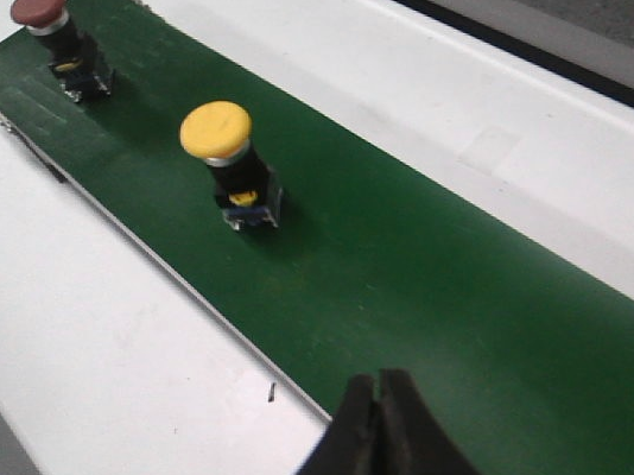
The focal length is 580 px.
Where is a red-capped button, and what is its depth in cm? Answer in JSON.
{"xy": [38, 6], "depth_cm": 39.2}
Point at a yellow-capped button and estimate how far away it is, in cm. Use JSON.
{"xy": [215, 130], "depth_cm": 29.6}
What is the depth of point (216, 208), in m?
0.366
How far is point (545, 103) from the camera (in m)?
0.467
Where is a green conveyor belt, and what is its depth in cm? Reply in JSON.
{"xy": [610, 424], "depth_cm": 26.9}
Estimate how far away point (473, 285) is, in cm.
31.6
